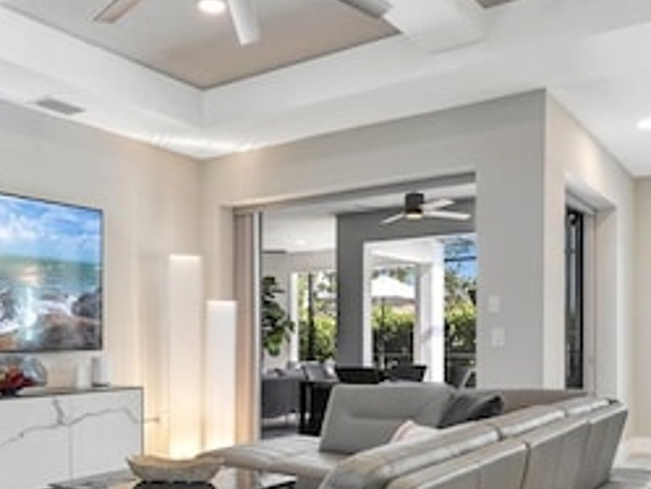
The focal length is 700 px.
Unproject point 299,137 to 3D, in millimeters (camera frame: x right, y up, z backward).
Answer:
(-239, 887, -6173)

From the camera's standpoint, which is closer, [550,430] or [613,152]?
[550,430]

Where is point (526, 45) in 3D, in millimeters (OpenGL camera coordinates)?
(1174, 1138, -4353)

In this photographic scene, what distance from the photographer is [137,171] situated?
20.3 ft

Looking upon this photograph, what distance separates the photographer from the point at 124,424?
5.10 meters

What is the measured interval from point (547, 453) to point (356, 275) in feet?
23.0

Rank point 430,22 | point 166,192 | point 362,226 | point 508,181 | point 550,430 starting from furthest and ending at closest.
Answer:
point 362,226
point 166,192
point 508,181
point 430,22
point 550,430

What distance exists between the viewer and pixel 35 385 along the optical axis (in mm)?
4843

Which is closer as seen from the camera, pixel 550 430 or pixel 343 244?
pixel 550 430

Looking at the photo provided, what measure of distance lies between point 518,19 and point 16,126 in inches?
140

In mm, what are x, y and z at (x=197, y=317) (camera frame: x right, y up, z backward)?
(-1189, -696, -6350)

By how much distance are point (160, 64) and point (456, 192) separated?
157 inches

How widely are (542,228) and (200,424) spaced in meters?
3.48

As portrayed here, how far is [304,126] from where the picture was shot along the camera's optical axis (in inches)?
231

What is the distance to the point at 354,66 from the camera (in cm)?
506

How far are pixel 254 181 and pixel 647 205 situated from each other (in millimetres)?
4235

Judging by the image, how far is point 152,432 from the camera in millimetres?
5936

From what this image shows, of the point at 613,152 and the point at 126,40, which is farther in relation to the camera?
the point at 613,152

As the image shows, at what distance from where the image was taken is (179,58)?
17.4 ft

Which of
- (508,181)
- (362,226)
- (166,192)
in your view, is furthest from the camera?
(362,226)

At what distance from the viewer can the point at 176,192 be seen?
6.60 m

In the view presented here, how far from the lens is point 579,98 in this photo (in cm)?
519

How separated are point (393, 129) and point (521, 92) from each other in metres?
1.06
